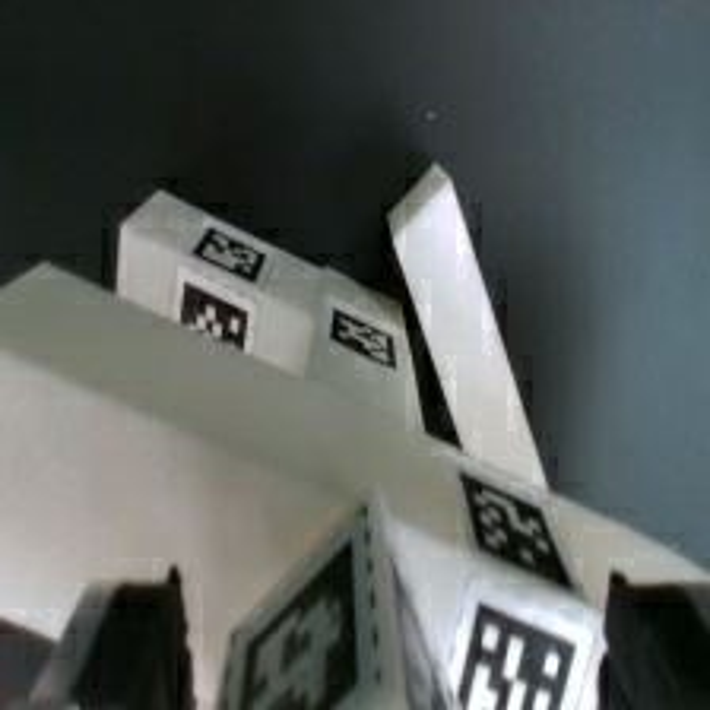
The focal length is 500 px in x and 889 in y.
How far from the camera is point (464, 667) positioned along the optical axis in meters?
0.094

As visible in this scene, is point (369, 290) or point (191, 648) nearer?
point (191, 648)

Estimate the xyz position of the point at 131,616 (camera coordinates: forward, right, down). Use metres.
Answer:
(0.069, -0.031, 0.021)

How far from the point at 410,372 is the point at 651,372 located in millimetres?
106

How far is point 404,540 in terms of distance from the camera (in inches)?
3.52

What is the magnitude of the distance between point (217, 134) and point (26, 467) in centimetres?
10.3

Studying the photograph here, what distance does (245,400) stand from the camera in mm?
99

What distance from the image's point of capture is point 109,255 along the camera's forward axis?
0.593ft

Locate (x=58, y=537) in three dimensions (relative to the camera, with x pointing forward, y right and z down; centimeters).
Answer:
(8.8, -5.3, 1.9)

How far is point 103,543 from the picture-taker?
0.290ft

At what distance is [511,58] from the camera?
0.560 ft

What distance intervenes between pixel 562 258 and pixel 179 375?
14.0cm

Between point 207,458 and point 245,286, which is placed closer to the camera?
point 207,458

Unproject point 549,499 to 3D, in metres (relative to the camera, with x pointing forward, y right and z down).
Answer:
(0.119, 0.045, 0.020)

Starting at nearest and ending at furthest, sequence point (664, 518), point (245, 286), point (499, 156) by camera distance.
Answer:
1. point (245, 286)
2. point (499, 156)
3. point (664, 518)

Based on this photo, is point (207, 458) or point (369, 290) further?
point (369, 290)

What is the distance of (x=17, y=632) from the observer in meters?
0.206

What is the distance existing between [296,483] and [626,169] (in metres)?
0.146

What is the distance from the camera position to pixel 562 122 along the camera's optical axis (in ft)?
0.572

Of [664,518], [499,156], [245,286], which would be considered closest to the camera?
[245,286]

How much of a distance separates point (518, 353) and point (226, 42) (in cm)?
12.1

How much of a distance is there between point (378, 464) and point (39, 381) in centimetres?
6.1

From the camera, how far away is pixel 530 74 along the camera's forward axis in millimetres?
172
